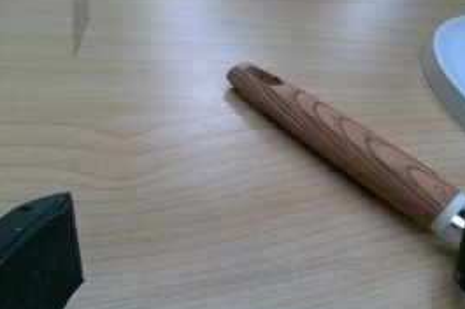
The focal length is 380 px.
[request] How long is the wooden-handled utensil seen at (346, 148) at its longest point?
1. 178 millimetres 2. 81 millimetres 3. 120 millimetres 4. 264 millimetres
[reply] 3
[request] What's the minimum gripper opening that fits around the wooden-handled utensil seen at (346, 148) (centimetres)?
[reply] 2.0 centimetres
